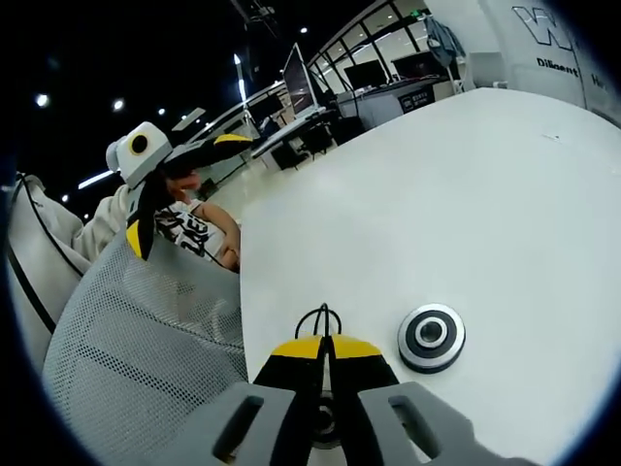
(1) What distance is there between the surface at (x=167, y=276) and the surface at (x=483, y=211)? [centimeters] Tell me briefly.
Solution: The surface at (x=483, y=211) lies at a distance from the surface at (x=167, y=276) of about 36cm.
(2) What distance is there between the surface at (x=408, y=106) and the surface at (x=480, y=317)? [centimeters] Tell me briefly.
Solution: The surface at (x=480, y=317) lies at a distance from the surface at (x=408, y=106) of about 221cm.
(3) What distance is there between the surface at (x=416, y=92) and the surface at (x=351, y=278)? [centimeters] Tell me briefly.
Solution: The surface at (x=351, y=278) lies at a distance from the surface at (x=416, y=92) of about 224cm.
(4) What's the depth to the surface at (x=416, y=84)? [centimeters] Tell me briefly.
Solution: The surface at (x=416, y=84) has a depth from the camera of 147cm.
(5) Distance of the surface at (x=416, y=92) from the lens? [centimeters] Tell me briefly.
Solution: The camera is separated from the surface at (x=416, y=92) by 153cm.
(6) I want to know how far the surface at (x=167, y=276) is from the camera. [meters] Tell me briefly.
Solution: Relative to the camera, the surface at (x=167, y=276) sits at a depth of 0.20m.
